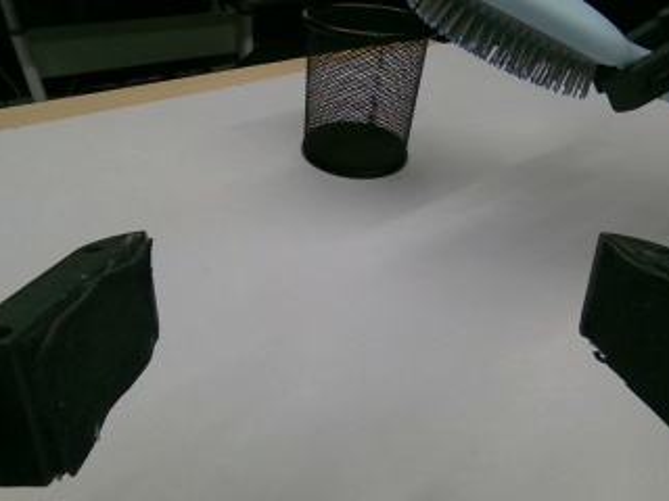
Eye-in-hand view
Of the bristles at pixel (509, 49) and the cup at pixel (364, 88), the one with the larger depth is the cup.
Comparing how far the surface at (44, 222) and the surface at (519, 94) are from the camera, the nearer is the surface at (44, 222).
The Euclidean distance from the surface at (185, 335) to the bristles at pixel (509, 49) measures 21.1cm.
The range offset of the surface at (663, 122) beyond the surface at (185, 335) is 25.3cm.
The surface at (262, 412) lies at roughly 18.5cm from the camera.
